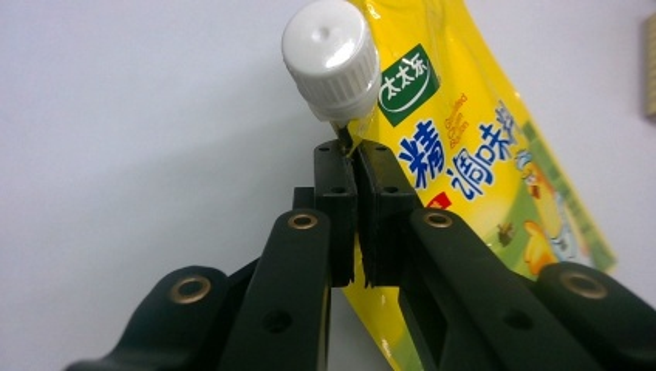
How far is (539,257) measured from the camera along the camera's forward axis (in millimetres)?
126

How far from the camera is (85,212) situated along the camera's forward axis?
0.483 feet

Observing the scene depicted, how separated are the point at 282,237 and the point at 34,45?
0.196 meters

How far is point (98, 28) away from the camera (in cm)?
18.6

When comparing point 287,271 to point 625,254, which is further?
point 625,254

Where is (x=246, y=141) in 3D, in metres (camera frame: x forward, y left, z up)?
(0.177, 0.043, 0.023)

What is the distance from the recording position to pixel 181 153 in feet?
0.548

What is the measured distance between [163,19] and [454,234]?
0.208 m

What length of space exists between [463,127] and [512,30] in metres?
0.189

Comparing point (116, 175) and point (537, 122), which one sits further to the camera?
point (537, 122)

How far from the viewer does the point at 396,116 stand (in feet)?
0.366

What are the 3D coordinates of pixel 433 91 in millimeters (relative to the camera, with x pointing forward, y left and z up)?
(120, -38, 34)

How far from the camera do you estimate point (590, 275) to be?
6.1 centimetres

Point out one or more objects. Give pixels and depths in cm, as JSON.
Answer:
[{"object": "white cap", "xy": [333, 53], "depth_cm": 8.2}, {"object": "yellow spouted pouch", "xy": [481, 163], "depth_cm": 13.2}]

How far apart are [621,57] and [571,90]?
7.6 centimetres

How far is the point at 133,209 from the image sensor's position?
15.2 centimetres

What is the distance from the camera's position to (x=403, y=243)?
0.275 feet

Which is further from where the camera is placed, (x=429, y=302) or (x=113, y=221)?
(x=113, y=221)
